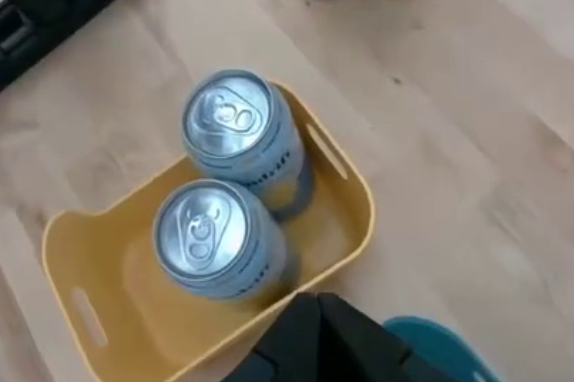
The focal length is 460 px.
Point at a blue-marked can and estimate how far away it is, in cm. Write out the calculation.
Position in the image: (224, 254)
Edge pixels: (223, 298), (228, 182)
Span in pixels = √((228 - 223)² + (298 - 182)²) = 116 px
True span ≈ 6.1 cm
Distance = focal length × true span / span in pixels = 460 × 6.1 / 116 = 24.2 cm
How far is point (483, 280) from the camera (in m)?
0.32
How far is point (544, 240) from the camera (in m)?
0.32
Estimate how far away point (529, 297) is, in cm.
30.9
